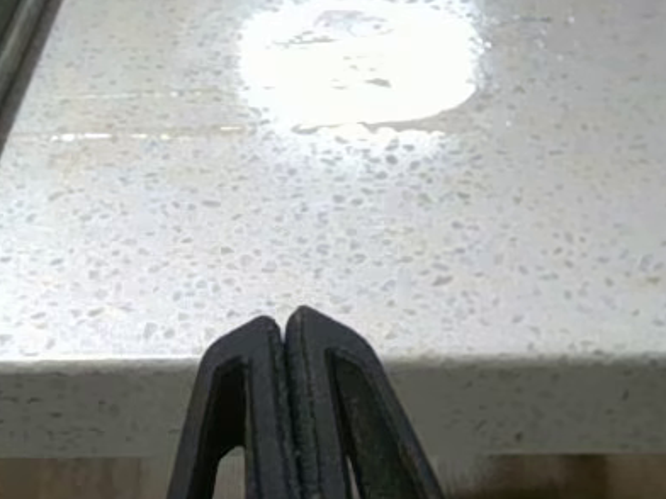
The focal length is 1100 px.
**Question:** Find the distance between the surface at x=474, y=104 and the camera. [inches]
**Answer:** ~14.7 in

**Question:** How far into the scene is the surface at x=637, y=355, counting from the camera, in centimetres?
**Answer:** ~28.8 cm

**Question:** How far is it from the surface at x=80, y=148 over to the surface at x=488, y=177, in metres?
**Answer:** ~0.126 m

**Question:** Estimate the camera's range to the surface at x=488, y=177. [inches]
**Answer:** ~13.4 in

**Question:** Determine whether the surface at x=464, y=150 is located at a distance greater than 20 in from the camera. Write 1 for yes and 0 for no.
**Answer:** 0

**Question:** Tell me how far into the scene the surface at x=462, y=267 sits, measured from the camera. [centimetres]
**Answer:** ~30.8 cm

